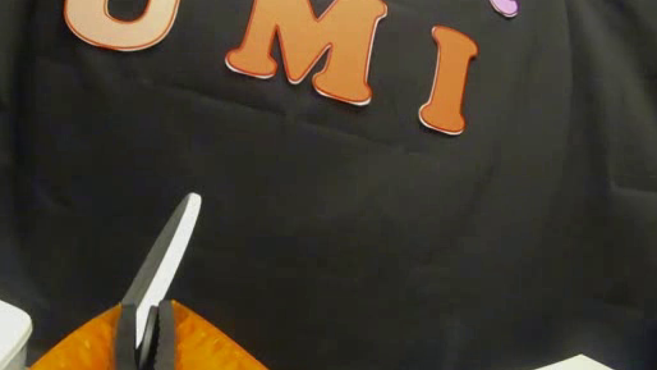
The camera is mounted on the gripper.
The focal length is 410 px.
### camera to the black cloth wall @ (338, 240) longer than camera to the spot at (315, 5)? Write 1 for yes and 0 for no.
1

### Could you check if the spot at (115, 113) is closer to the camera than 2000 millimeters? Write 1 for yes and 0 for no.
1

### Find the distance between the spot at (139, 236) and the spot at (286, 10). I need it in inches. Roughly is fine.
As the crow flies, the spot at (139, 236) to the spot at (286, 10) is 35 inches.

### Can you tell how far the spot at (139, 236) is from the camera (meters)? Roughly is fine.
From the lens, the spot at (139, 236) is about 1.17 meters away.

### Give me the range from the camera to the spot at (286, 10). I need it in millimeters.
The camera is separated from the spot at (286, 10) by 1094 millimeters.

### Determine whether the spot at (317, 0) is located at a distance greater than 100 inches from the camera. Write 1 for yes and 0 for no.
0

